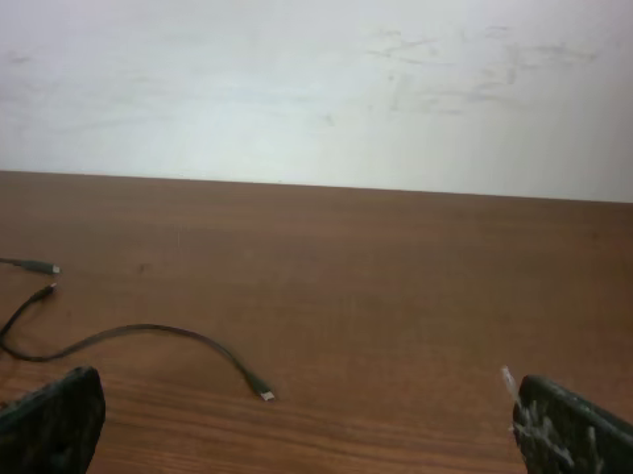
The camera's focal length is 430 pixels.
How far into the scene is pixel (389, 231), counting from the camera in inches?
Roughly 20.3 inches.
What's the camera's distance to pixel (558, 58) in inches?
Roughly 20.2 inches.
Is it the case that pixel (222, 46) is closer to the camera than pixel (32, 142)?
Yes.
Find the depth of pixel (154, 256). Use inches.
Roughly 18.4 inches.
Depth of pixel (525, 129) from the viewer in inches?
Roughly 22.0 inches.
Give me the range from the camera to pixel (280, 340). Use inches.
Roughly 13.9 inches.
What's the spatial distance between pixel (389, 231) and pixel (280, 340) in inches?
Roughly 8.7 inches.
